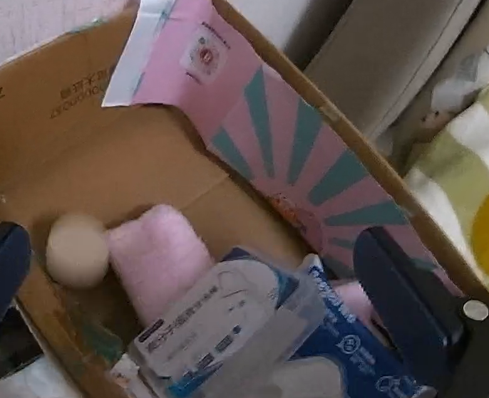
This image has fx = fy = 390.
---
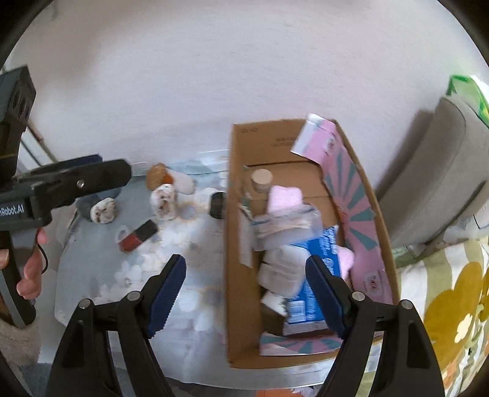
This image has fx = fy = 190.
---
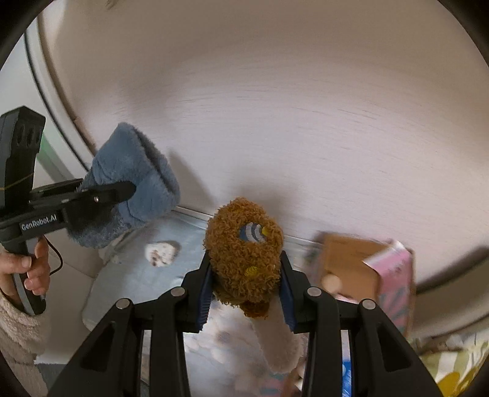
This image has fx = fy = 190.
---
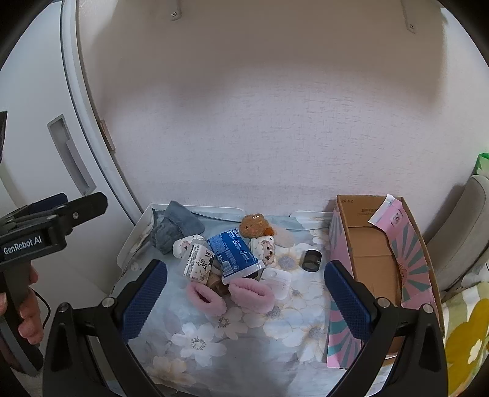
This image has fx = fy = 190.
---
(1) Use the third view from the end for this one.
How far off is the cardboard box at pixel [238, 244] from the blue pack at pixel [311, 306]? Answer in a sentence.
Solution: My estimate is 0.11 m.
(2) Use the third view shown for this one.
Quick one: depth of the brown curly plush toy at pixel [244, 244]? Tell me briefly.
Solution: Close to 0.10 m.
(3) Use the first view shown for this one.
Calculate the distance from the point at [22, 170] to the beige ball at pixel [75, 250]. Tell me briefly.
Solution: Looks like 0.07 m.
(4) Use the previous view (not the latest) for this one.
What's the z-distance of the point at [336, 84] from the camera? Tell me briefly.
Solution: 0.13 m, roughly.
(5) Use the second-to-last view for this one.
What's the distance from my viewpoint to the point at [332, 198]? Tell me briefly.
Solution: Roughly 0.24 m.
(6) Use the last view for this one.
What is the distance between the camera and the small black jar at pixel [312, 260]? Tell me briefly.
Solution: About 0.31 m.
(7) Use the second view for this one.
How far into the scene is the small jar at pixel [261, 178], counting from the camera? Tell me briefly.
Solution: Close to 0.31 m.
